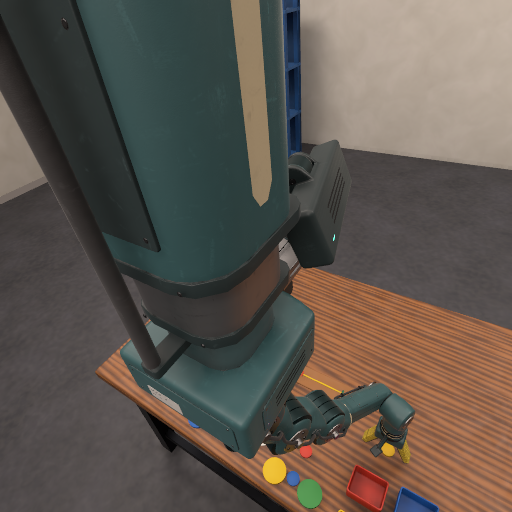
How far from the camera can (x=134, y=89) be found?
16.5 centimetres

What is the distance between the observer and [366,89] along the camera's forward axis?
4.306m

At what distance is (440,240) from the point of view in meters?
3.102

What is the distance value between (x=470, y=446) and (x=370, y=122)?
427.3 cm

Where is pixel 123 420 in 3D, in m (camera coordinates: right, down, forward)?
(-0.808, 1.004, 2.067)

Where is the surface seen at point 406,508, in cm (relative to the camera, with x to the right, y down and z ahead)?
(42.5, 71.3, 95.7)

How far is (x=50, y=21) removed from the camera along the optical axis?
0.156 metres

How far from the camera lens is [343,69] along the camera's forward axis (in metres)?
4.315

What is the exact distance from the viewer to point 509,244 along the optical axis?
2971 mm

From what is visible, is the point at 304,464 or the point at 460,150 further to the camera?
the point at 460,150

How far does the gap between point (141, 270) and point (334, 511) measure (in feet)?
3.470

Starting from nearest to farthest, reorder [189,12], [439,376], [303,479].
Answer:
1. [189,12]
2. [303,479]
3. [439,376]

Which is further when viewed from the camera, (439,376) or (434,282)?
(434,282)

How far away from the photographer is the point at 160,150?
0.605 feet

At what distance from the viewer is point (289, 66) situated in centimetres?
399.8

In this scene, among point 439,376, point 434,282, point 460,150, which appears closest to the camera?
point 439,376

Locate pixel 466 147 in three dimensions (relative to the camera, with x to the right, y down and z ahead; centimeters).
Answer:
(253.8, -130.8, 408.5)

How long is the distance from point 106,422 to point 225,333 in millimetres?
2187

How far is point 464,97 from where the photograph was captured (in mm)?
3813

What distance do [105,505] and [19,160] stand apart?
4827 millimetres

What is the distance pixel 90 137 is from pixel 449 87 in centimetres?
467.4

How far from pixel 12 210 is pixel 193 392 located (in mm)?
5139

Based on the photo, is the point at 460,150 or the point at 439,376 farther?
the point at 460,150
